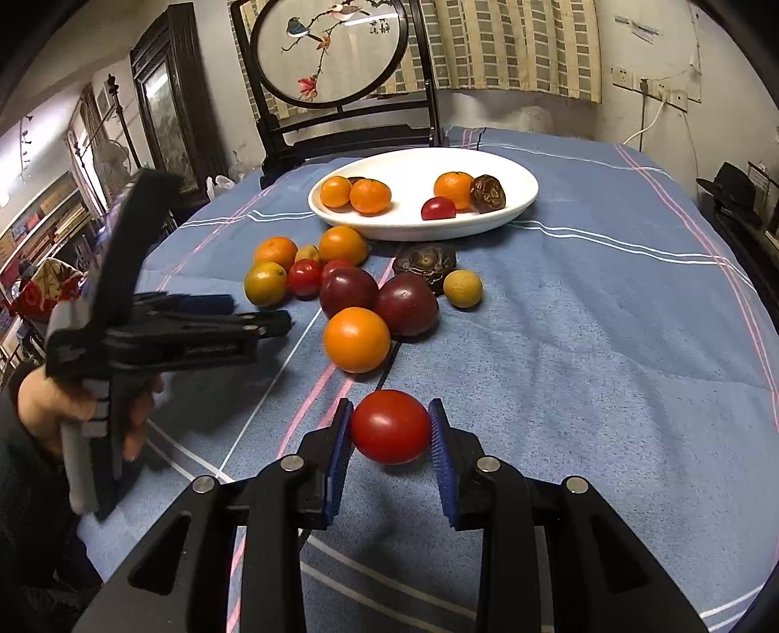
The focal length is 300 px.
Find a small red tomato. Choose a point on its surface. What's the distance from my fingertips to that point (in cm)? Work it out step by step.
Where the fingertips would meet: pixel (393, 414), depth ≈ 12.9 cm
Small red tomato: pixel (390, 426), depth ≈ 10.5 cm
Forward = object depth − fingertip depth = 10.5 − 12.9 = -2.4 cm
Right of the fingertips ≈ -0.1 cm
Down from the fingertips ≈ -0.2 cm
Distance = √(forward² + right² + down²) = √((-2.4)² + (-0.1)² + (-0.2)²) = 2.4 cm
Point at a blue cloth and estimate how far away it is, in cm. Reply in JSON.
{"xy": [584, 341], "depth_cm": 15.8}
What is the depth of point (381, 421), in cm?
10.5
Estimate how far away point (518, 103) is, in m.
0.779
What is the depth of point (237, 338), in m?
0.140
